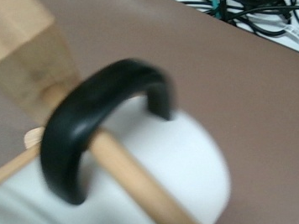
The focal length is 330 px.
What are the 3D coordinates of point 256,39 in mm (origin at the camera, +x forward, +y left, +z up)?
(489, -162, 110)

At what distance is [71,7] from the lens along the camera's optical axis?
1.606 ft

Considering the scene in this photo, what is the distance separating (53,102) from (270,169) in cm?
38.2

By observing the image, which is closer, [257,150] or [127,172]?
[127,172]

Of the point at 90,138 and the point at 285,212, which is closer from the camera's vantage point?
the point at 90,138

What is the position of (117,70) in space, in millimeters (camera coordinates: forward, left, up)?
(110, 10, 13)

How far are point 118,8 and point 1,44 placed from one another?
16.26 inches

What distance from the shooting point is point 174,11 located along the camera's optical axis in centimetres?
49.6

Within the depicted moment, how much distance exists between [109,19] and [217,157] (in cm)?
38.0

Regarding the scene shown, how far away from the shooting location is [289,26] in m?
0.50

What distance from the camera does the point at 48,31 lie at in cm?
10.3

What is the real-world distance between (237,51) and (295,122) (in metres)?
0.14

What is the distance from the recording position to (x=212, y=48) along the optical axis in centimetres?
48.2

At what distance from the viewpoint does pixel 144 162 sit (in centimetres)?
13.2

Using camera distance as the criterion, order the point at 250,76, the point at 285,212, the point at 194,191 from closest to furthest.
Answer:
the point at 194,191
the point at 285,212
the point at 250,76

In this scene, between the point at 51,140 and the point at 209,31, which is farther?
the point at 209,31

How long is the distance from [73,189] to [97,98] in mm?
33

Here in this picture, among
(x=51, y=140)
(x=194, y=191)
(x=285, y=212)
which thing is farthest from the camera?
(x=285, y=212)

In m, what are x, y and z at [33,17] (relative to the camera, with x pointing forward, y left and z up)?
(0.103, 0.033, 0.027)

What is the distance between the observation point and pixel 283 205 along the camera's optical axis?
0.42m

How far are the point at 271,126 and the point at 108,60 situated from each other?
0.811ft

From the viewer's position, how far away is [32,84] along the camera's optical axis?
11.0 centimetres

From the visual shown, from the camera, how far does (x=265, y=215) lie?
0.41 meters
